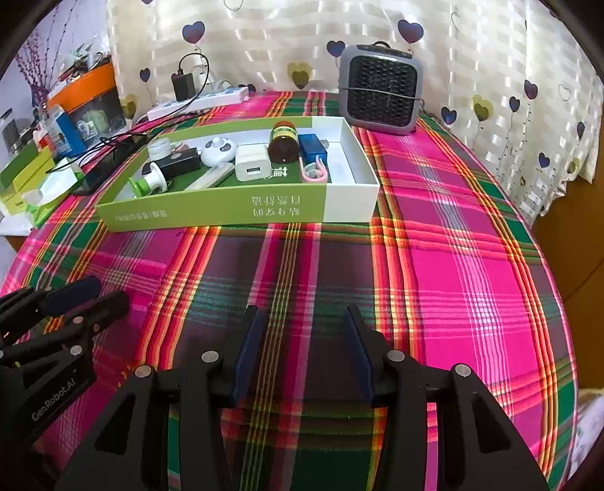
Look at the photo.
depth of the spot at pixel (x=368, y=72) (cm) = 22.7
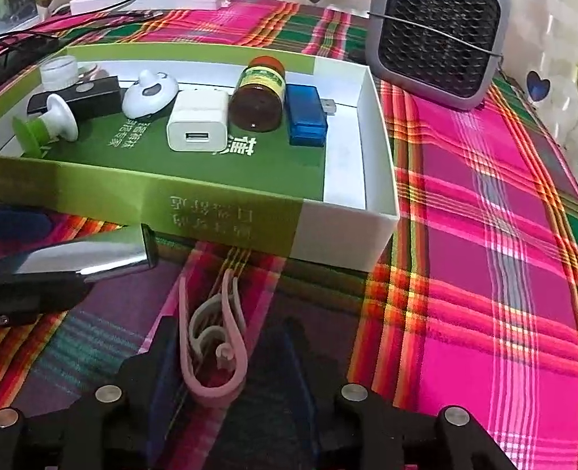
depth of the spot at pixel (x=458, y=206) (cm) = 18.8
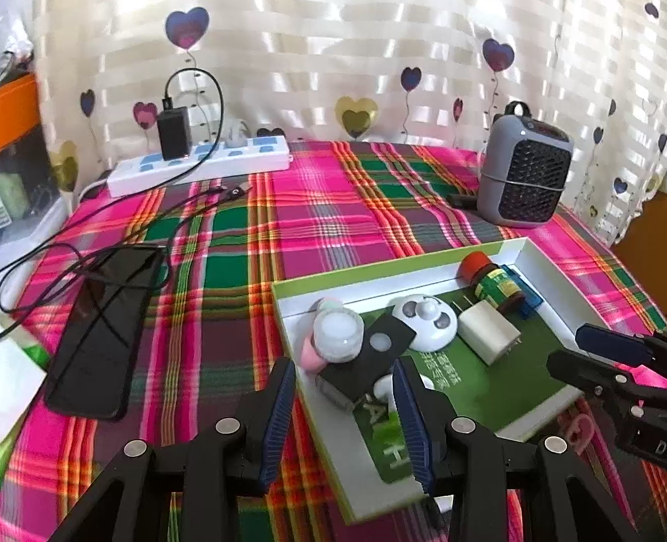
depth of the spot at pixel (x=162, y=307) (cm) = 21.7
